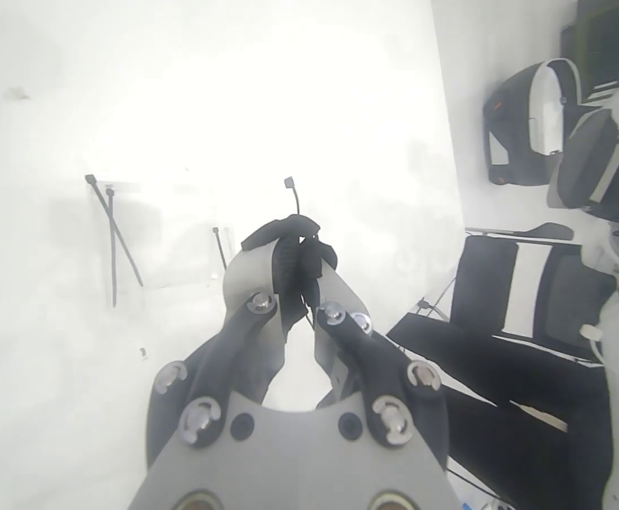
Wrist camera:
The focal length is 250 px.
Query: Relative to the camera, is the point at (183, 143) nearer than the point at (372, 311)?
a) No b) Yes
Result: b
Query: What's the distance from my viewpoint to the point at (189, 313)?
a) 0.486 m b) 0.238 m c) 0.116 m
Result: b
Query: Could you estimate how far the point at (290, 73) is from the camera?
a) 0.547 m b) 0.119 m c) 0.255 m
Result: c
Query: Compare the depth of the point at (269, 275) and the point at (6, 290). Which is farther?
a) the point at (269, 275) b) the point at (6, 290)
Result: b
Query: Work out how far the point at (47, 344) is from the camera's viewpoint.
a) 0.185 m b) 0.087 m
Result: a
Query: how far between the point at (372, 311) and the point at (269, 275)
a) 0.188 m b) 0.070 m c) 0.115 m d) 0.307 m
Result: d
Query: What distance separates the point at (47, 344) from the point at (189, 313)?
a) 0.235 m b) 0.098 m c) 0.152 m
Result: b
